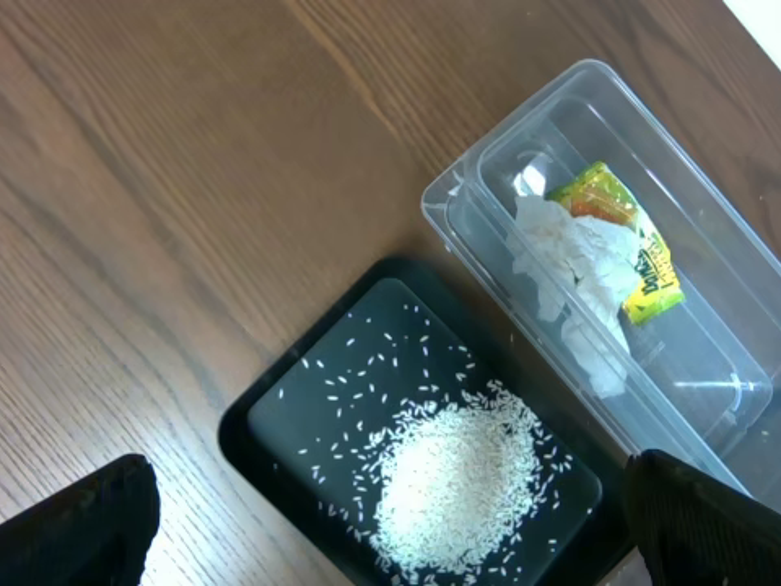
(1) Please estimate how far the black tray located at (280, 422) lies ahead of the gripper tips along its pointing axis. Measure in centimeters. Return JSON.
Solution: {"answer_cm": 23.9}
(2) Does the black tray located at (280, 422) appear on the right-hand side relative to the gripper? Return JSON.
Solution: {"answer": false}
